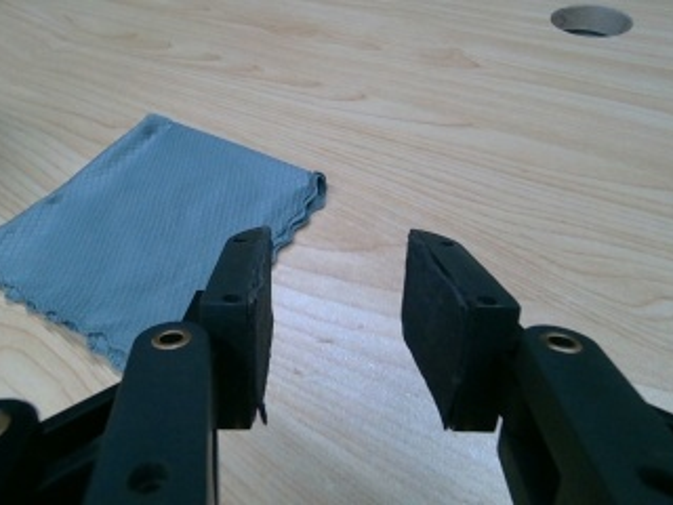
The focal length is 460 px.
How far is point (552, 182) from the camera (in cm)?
21.3
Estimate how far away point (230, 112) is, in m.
0.28
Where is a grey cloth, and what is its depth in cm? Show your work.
Position in the image: (104, 257)
Endpoints: (38, 312), (251, 151)
Size in the image = √((251 - 38)² + (312 - 151)²) = 267 px
True size ≈ 12.7 cm
Depth = focal length × true size / size in the image = 460 × 12.7 / 267 = 21.9 cm
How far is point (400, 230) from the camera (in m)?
0.20
